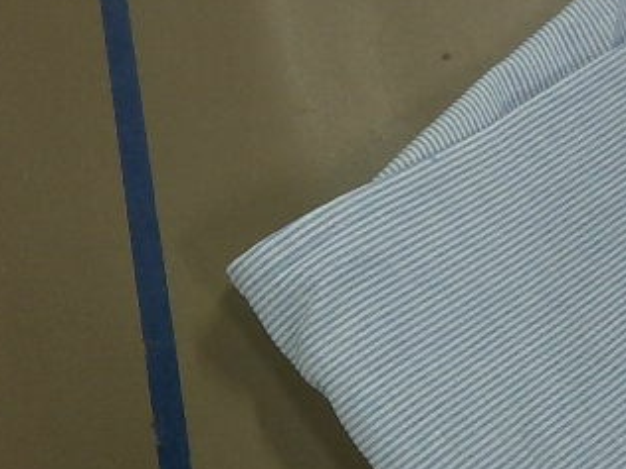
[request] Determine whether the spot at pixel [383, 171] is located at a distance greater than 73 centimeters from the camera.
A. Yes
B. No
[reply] B
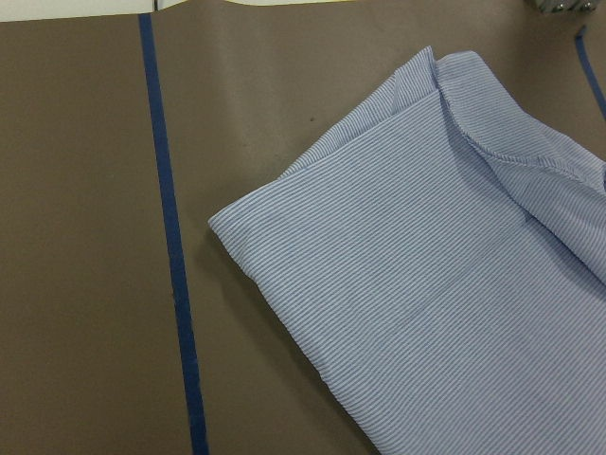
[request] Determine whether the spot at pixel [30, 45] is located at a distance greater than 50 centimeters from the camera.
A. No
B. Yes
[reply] A
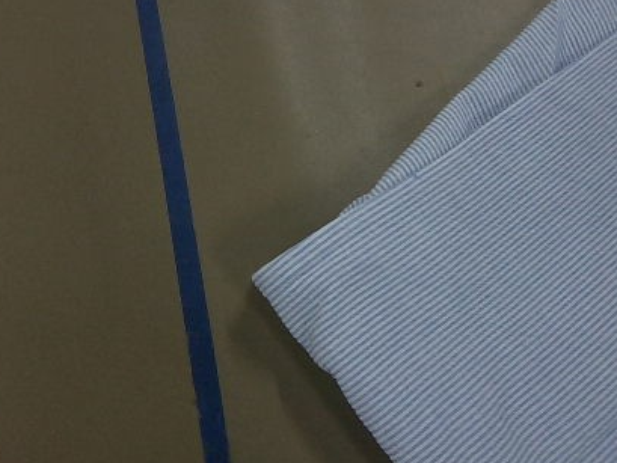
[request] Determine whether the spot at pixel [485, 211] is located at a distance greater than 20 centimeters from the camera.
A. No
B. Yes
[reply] B
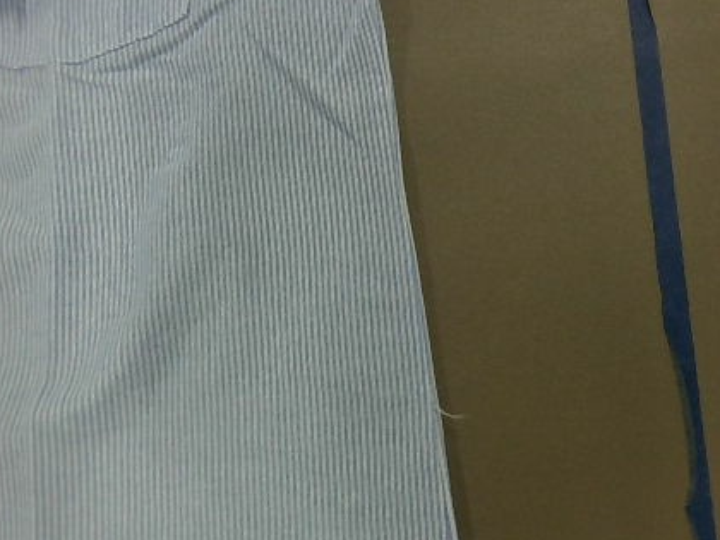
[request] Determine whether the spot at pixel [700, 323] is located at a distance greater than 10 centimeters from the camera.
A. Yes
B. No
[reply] A
